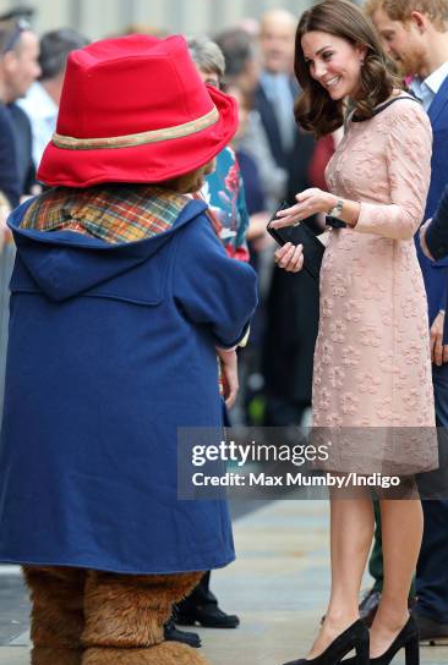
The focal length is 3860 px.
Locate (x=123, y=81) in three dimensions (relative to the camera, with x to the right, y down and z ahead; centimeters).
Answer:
(-27, -68, 1042)

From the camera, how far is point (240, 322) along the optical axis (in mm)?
10586

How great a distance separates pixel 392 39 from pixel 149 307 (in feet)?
8.36

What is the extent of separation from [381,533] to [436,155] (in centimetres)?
123

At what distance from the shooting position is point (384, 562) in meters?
11.5

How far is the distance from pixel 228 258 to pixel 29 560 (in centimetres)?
98

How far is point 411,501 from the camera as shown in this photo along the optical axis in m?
11.3

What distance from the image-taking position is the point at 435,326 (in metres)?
12.2

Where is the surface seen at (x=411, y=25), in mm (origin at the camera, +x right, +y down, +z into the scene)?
(613, -1005, 12602)

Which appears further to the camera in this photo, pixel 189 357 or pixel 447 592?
pixel 447 592

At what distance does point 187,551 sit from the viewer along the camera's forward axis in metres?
10.3

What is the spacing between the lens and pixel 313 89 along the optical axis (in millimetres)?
11735

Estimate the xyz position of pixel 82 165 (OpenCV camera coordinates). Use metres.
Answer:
(-0.38, -0.45, 10.43)

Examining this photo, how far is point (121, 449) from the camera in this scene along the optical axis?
1030 centimetres

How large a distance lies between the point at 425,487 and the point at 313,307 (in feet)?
37.9

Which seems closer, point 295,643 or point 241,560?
point 295,643

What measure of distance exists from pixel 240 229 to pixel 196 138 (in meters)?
2.67

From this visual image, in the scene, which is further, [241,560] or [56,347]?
[241,560]

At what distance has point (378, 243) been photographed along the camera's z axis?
36.8 ft

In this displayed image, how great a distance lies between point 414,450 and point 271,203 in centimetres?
1304

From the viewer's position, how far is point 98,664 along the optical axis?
34.0ft

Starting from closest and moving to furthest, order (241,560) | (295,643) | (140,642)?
(140,642)
(295,643)
(241,560)

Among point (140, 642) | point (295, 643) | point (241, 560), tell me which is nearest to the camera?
point (140, 642)
